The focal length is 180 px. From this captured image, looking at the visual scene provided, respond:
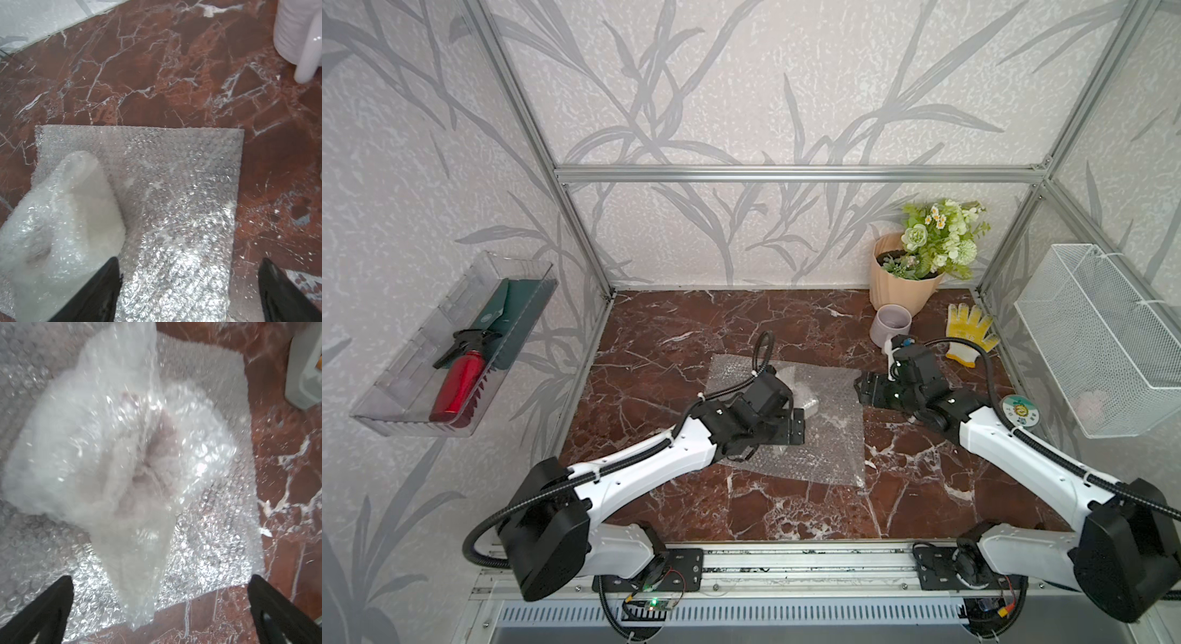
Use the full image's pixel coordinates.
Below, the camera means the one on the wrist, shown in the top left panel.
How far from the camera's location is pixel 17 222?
23.7 centimetres

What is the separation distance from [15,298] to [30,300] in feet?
0.073

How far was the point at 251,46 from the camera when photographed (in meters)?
0.241

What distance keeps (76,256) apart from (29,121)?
16.08 inches

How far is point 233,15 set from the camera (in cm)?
26.8

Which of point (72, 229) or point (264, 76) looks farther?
point (264, 76)

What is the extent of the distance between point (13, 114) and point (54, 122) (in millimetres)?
180

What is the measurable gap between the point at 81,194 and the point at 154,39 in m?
0.282

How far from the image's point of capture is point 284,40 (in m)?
0.193

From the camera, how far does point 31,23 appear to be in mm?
555

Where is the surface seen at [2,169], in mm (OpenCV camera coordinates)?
(-364, 19, 485)

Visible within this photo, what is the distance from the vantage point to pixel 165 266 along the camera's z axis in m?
0.234

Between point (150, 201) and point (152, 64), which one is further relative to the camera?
point (152, 64)

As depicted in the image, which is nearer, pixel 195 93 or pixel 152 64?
pixel 195 93

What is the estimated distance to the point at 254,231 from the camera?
192 millimetres

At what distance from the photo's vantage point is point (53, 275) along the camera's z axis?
199 mm

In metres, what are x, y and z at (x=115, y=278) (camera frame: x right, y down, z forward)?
(-0.022, 0.054, 0.094)

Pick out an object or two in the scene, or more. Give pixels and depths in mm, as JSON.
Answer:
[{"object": "pale lilac mug", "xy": [320, 27], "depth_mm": 135}]
